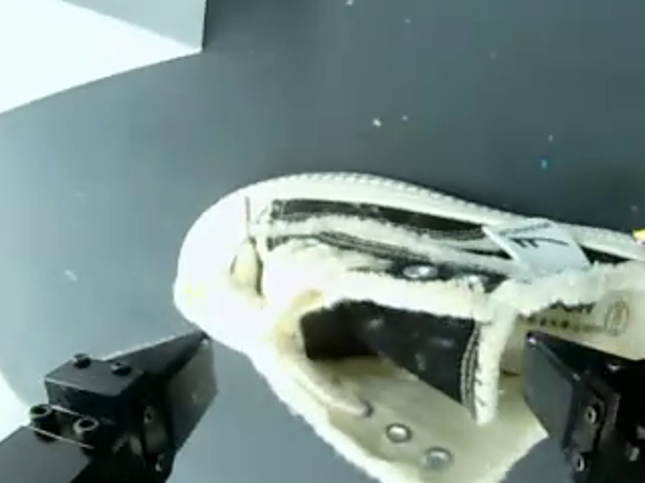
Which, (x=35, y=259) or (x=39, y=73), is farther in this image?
(x=35, y=259)

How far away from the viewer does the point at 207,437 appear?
0.977ft

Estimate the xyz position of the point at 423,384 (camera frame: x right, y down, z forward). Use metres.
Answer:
(0.039, 0.058, 0.160)

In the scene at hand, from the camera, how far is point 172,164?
270mm

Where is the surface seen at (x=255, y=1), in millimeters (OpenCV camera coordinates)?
(-45, -147, 233)

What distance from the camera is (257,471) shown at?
284 millimetres

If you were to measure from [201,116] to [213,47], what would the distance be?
4.5 cm

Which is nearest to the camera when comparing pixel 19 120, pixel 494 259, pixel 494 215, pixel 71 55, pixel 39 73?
pixel 494 259

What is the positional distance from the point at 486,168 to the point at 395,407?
121mm

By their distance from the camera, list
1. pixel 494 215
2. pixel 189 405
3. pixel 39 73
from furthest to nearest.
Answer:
1. pixel 39 73
2. pixel 494 215
3. pixel 189 405

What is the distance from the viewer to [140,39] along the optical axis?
21.9cm

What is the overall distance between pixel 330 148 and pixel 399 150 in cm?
3.8

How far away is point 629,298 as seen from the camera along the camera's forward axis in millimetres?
154

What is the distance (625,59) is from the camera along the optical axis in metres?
0.160

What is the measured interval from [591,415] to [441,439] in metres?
0.084

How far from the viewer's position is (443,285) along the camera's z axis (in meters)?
0.118

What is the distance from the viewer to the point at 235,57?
243 millimetres

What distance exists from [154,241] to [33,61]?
15.6cm

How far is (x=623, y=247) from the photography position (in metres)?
0.150

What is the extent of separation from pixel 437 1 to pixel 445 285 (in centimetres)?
16.0

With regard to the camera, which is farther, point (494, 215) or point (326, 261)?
point (494, 215)

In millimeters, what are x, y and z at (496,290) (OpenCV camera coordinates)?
(48, 14, 113)
